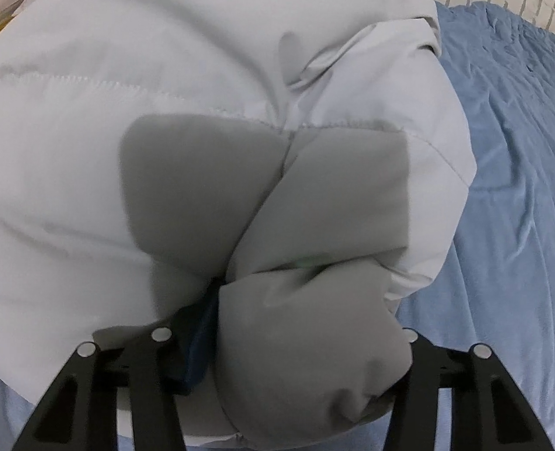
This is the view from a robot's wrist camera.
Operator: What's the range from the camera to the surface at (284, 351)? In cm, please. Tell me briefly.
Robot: Estimated at 7.3 cm.
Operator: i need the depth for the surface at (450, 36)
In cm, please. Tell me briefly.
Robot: The surface at (450, 36) sits about 38.2 cm away.
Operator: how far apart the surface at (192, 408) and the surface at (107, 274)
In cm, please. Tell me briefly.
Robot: That's roughly 6.0 cm.
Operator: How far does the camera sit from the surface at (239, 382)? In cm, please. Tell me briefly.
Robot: Roughly 8.0 cm.
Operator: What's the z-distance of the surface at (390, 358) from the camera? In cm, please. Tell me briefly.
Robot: About 6.2 cm from the camera.
